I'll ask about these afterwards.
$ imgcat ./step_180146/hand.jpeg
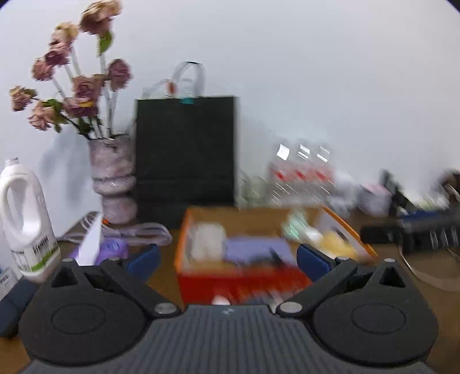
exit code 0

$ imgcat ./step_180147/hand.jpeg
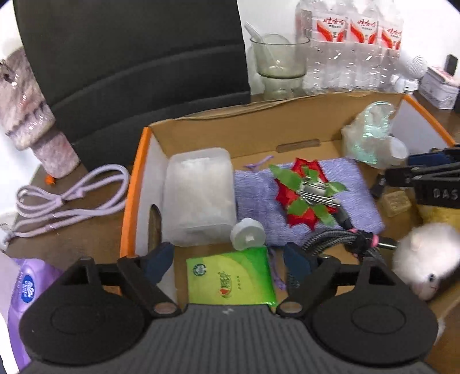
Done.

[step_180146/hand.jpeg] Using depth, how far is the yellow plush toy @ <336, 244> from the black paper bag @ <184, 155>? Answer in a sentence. The distance from the yellow plush toy @ <336, 244> to the black paper bag @ <184, 155> is 0.384 m.
